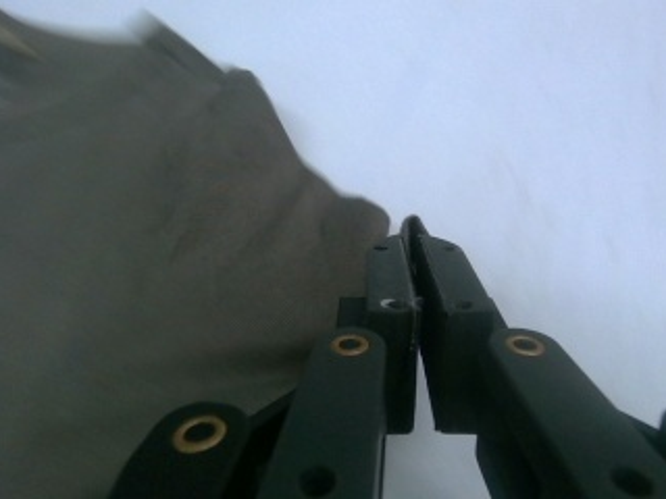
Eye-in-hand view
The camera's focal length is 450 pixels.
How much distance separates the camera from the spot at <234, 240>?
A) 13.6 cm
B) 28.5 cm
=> A) 13.6 cm
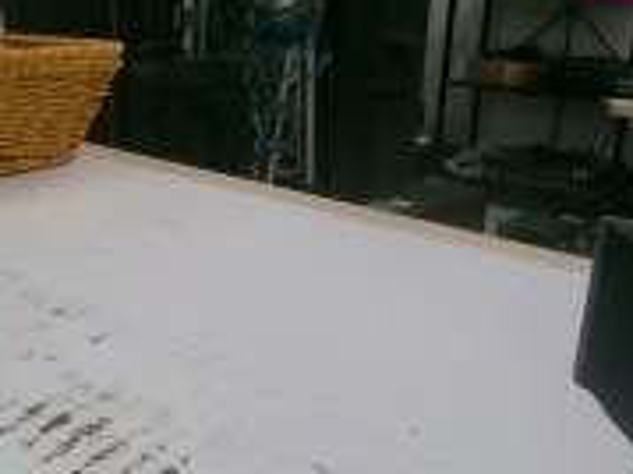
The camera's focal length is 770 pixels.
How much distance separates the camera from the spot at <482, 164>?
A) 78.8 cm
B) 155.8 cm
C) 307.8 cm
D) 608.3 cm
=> C) 307.8 cm
